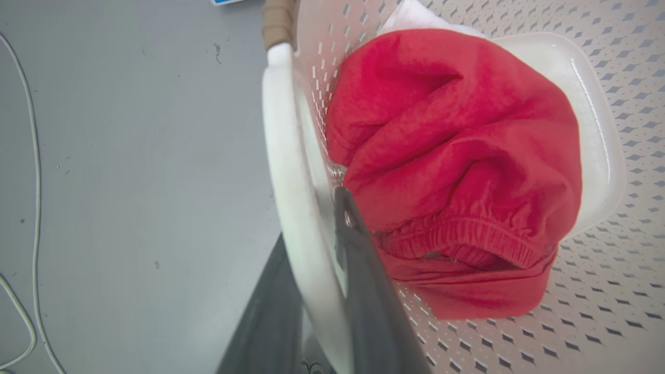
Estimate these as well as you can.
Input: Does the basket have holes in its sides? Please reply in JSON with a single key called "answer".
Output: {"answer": "yes"}
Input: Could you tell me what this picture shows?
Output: A close-up view from above shows a red piece of fabric with a gathered edge inside a pale perforated basket, beside a plain grey surface with a thin cable on it.
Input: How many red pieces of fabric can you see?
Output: There is one red piece of fabric.
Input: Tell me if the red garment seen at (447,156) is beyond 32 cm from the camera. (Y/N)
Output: N
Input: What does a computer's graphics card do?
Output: A graphics card processes and produces the images that appear on a computer's screen.
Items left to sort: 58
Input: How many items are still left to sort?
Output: There are 58 items left to sort.
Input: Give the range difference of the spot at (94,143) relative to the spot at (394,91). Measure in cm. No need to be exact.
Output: 30
